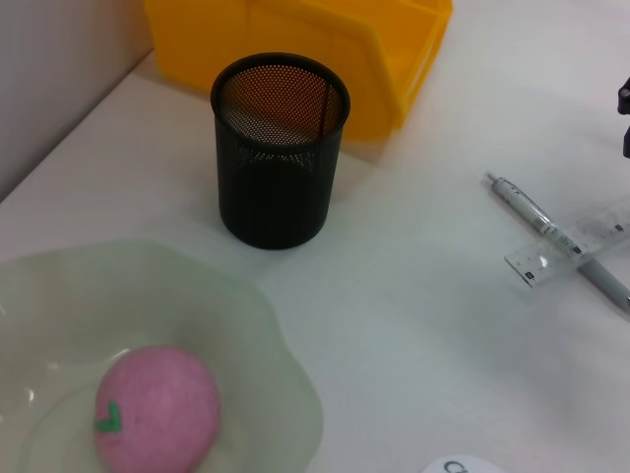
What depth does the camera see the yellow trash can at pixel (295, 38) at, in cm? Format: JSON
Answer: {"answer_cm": 41.3}
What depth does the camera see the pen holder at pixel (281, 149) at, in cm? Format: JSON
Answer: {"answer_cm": 33.4}
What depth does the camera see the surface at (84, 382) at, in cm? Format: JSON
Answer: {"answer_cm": 35.0}
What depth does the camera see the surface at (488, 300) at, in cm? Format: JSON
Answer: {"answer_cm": 40.9}
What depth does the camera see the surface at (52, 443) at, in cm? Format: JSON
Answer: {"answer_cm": 33.0}
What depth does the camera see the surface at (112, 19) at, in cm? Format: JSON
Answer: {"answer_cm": 46.4}
